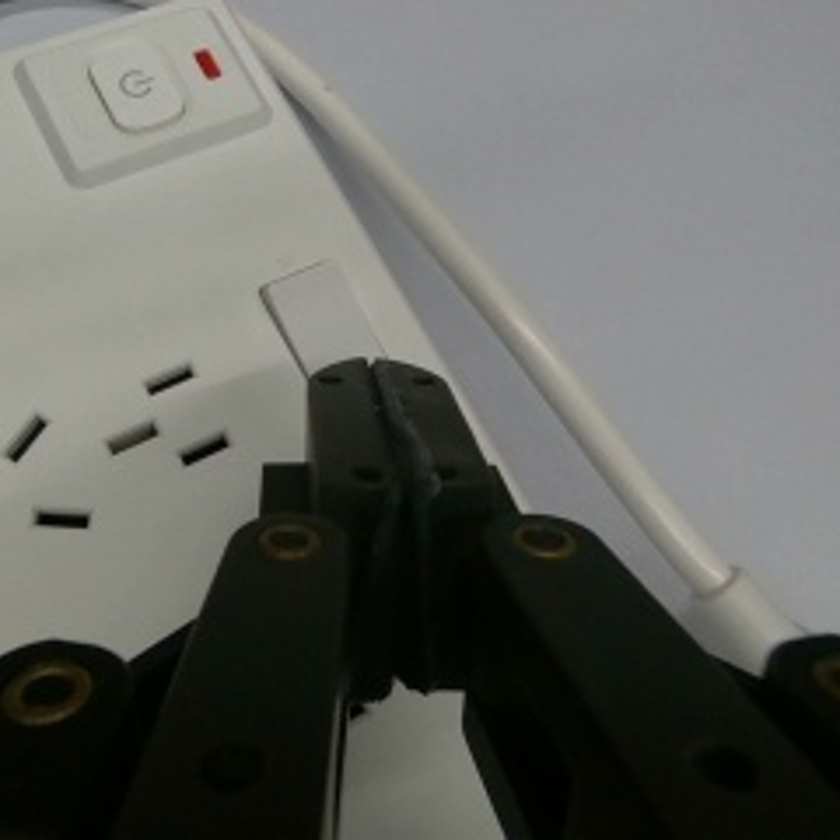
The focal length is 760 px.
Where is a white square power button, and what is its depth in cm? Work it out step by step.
Position in the image: (134, 78)
Edge pixels: (106, 102), (169, 71)
Size in the image = √((169 − 106)² + (102 − 71)²) = 70 px
Physical size ≈ 1.3 cm
Depth = focal length × physical size ÷ size in the image = 760 × 1.3 ÷ 70 = 14.1 cm
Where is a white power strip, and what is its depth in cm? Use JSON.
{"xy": [92, 260], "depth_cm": 12.5}
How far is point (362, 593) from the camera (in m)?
0.080
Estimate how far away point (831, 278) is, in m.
0.175
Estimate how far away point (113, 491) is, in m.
0.114
